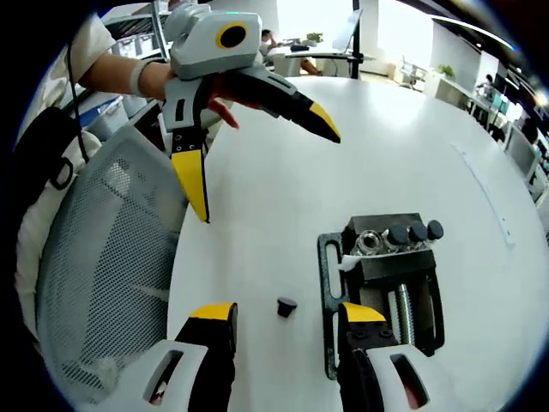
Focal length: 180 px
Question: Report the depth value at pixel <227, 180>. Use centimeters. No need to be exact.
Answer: 26

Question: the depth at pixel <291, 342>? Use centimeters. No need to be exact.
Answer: 14

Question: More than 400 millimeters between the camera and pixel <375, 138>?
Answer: No

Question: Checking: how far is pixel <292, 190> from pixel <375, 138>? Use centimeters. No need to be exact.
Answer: 21

